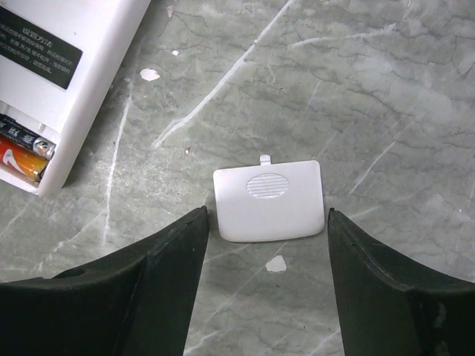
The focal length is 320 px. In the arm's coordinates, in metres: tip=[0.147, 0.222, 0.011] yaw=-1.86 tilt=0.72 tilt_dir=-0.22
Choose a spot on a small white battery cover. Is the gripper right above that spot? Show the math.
Small white battery cover: at (267, 194)
Where the gripper would land: (267, 214)
Error right in the image ≈ 0.000 m
Error up in the image ≈ 0.009 m
Image right, in the arm's axes = (cos(yaw), sin(yaw)) = (cos(-1.86), sin(-1.86)) = (-0.285, -0.958)
Image up, in the arm's axes = (-sin(yaw), cos(yaw)) = (0.958, -0.285)
Move = error right · image right + error up · image up = 0.000 · (-0.285, -0.958) + 0.009 · (0.958, -0.285) = (0.009, -0.003) m
Goal = tip + move = (0.147, 0.222) + (0.009, -0.003) = (0.156, 0.219) m
Length of the move = √(0.009² + (-0.003)²) = 0.009 m
Lined up (within 0.02 m)? 0.009 < 0.02, so yes
